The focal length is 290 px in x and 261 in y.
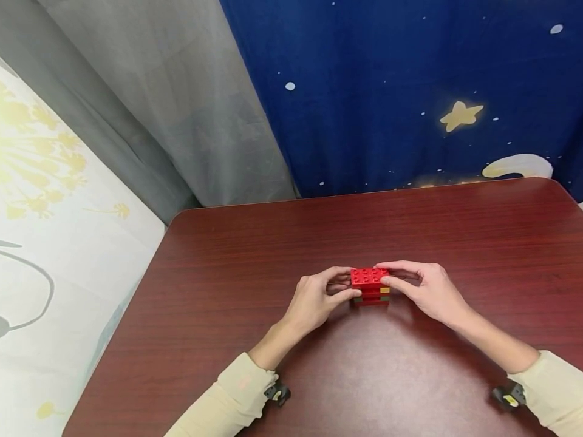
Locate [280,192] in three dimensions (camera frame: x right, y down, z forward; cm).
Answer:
(-3.0, -7.7, 77.0)

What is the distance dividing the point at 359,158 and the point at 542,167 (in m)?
0.42

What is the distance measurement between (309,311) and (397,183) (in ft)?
1.48

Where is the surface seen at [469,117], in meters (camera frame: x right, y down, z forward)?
(0.358, -0.227, 0.553)

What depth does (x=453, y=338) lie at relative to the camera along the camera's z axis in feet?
1.52

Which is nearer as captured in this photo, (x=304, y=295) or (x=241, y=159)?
(x=304, y=295)

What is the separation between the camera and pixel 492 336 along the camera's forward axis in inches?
14.01

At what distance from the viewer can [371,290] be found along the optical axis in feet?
1.65

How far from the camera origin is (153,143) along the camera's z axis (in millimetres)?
823

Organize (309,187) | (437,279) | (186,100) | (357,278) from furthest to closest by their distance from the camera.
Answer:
1. (309,187)
2. (186,100)
3. (357,278)
4. (437,279)

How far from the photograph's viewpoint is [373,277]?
471mm

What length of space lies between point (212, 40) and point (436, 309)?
1.943 ft

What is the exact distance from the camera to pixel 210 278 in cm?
65.1

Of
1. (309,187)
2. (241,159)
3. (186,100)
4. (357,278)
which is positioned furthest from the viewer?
(309,187)

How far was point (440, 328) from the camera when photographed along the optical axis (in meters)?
0.48

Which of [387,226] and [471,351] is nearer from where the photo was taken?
[471,351]

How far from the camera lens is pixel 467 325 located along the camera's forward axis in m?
0.37

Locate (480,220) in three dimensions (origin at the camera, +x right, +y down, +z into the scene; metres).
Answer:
(0.421, 0.005, 0.613)

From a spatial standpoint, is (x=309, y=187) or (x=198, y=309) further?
(x=309, y=187)

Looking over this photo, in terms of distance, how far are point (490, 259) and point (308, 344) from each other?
39.8 cm

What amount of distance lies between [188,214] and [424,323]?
680 millimetres

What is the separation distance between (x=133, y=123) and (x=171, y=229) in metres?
0.33

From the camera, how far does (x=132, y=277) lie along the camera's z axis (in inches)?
27.38
